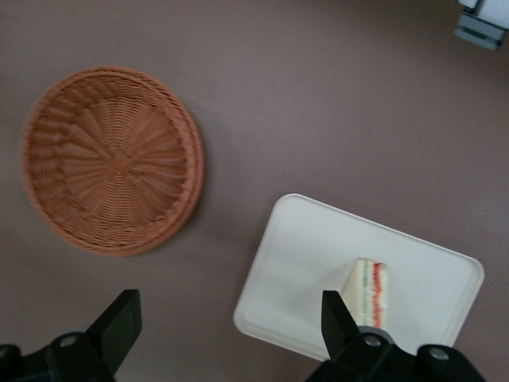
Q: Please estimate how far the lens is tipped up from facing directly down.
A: 5°
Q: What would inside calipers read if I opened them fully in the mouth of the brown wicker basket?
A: 274 millimeters
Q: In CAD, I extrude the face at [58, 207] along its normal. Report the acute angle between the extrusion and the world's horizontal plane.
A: 36°
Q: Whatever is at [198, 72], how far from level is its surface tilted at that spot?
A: 0°
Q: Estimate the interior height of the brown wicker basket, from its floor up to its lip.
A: 42 millimeters
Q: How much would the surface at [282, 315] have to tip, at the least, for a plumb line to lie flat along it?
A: 89°
